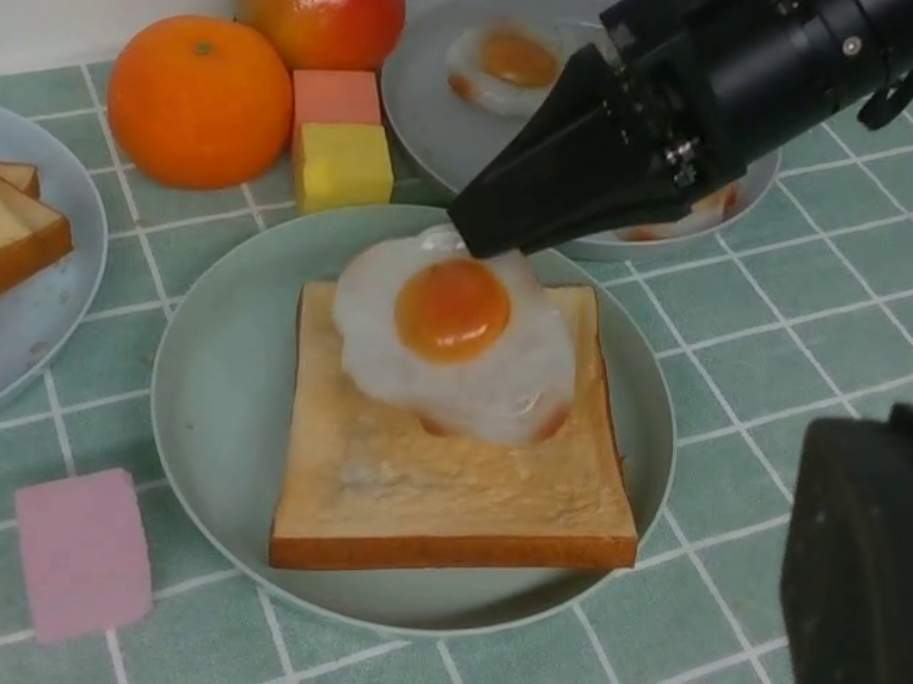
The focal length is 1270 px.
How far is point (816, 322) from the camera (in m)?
0.554
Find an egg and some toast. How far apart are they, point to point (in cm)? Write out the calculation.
Egg: pixel (457, 334), depth: about 42.1 cm
Toast: pixel (443, 489), depth: about 40.2 cm
Difference in the image plane: about 4.7 cm
Depth difference = 42.1 - 40.2 = 1.9 cm
Straight-line distance = sqrt(difference in the image plane^2 + depth difference^2) = sqrt(4.7^2 + 1.9^2) = 5.1 cm
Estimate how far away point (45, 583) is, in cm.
38.5
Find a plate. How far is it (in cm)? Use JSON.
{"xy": [217, 403], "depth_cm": 47.2}
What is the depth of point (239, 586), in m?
0.413
